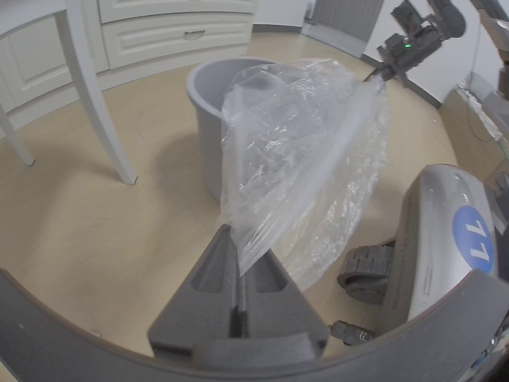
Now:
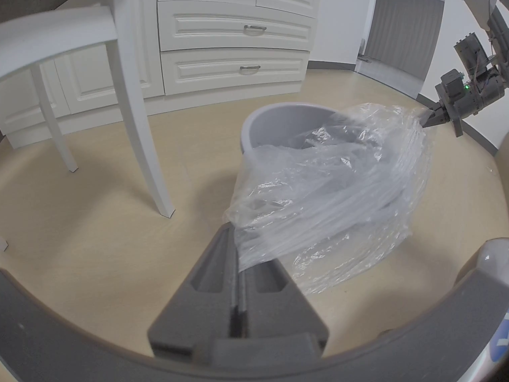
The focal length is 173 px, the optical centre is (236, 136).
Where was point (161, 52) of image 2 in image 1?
[102, 24]
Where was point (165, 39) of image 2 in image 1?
[105, 11]
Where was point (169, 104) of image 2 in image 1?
[115, 78]
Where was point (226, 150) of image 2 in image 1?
[178, 113]
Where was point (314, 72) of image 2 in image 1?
[260, 35]
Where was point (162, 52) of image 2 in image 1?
[103, 24]
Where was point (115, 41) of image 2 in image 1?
[65, 12]
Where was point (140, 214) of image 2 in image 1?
[105, 187]
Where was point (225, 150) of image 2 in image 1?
[177, 114]
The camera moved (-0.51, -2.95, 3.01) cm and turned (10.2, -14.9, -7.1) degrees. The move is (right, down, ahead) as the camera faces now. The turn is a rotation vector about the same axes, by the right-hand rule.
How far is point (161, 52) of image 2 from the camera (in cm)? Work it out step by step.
Match in image 1: (102, 24)
Lens distortion: too large to triangulate
Estimated depth ≈ 58.2 cm
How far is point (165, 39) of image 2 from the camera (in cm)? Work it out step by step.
Match in image 1: (105, 11)
Lens distortion: too large to triangulate
Estimated depth ≈ 55.9 cm
